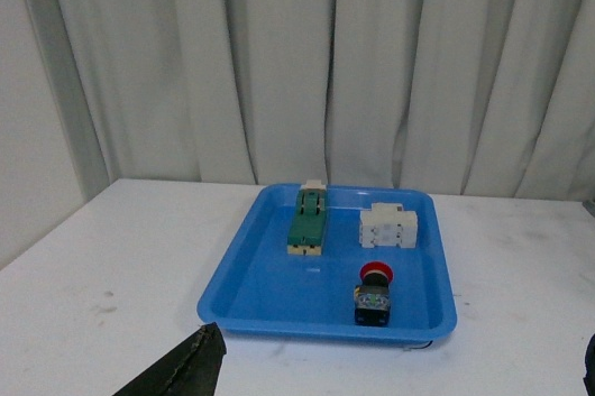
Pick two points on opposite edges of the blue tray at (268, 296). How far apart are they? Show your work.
Real span ≈ 26.1 cm
Edges: (226, 253), (447, 271)
Span in the image = √((447 - 226)² + (271 - 253)²) = 222 px
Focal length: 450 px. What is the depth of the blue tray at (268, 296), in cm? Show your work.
Distance = focal length × real span / span in the image = 450 × 26.1 / 222 = 52.9 cm
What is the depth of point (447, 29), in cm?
59.3
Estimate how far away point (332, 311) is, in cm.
49.8
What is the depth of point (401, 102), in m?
0.653
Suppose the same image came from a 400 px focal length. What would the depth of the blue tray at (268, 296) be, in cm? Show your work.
Distance = focal length × real span / span in the image = 400 × 26.1 / 222 = 47.0 cm
